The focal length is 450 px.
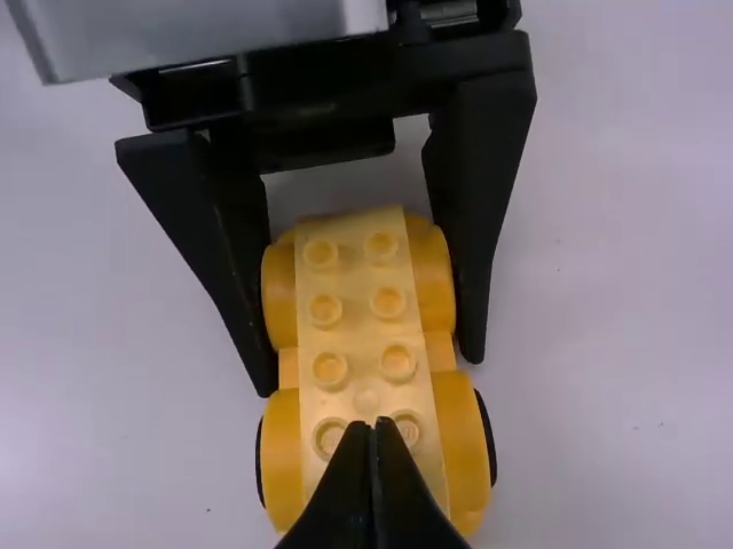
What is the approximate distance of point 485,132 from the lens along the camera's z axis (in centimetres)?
10.3

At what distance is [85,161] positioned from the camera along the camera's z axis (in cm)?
19.7

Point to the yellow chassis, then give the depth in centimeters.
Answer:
(356, 303), 11.6 centimeters

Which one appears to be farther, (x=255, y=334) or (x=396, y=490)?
(x=255, y=334)

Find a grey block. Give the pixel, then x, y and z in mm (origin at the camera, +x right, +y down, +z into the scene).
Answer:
(207, 29), at (-18, -29, 51)

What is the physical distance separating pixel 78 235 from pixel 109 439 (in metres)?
0.086

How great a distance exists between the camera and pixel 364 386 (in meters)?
0.107

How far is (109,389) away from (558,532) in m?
0.148

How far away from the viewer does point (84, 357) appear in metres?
0.157

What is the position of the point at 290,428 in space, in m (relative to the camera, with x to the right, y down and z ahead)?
(-0.018, 0.035, 0.107)

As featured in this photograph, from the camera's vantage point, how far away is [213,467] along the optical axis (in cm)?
13.8

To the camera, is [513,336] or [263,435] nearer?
[263,435]

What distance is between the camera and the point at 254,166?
140mm

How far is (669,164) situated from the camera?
0.569ft

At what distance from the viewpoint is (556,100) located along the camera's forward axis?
192 millimetres

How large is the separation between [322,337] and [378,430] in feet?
0.111

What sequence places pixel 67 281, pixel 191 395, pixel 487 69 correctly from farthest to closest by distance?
1. pixel 67 281
2. pixel 191 395
3. pixel 487 69

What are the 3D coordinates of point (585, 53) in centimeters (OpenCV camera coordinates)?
(9.9, -10.3, 20.2)
